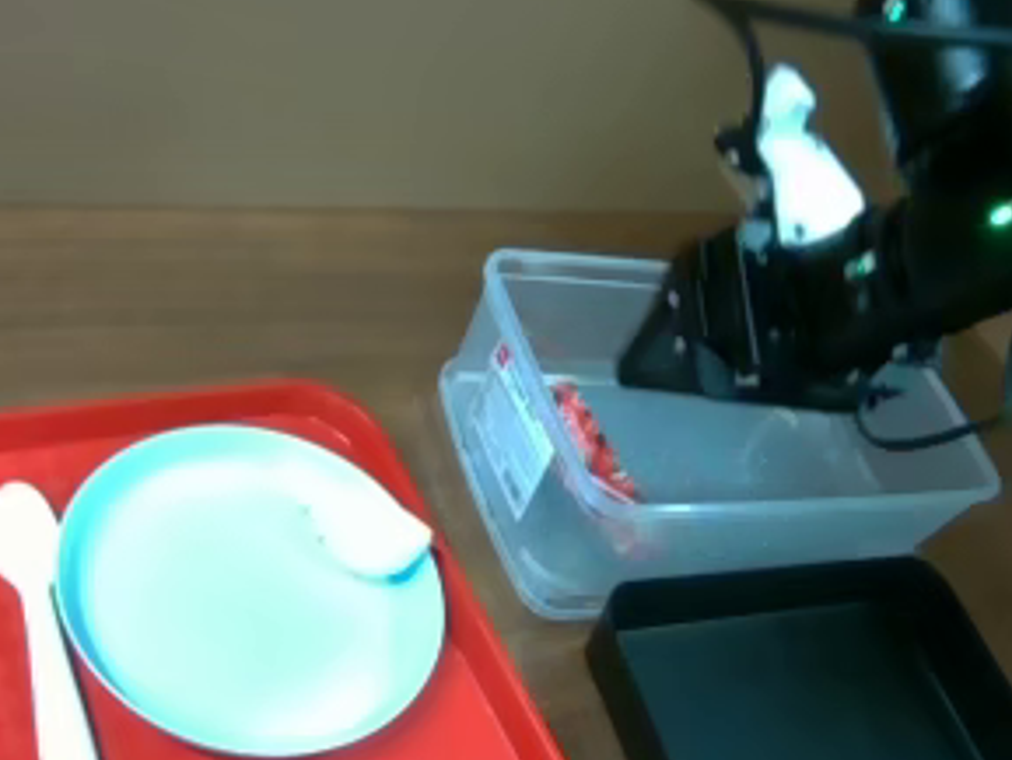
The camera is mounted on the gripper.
For the black tray at [838, 751], the stationary target, which direction must the plate at [260, 653] be moved horizontally in the image? Answer: right
Does the plate at [260, 653] come in wider than 29 cm? Answer: no
